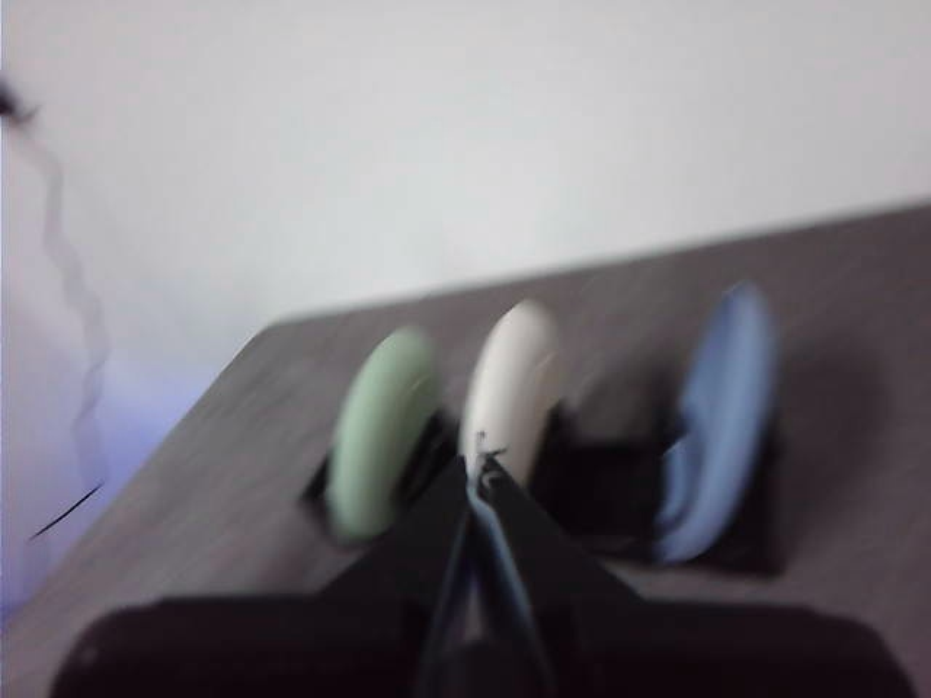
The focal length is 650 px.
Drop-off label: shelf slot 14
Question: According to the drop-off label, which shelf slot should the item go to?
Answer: The item should go to shelf slot 14.

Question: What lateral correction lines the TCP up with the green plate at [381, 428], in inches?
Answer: I'd say 3.0 inches left.

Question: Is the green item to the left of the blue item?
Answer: Yes, the green item is to the left of the blue one.

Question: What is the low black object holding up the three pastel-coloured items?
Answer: A dish rack

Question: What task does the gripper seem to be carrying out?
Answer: It seems to be loading or unloading dishes at a small rack.

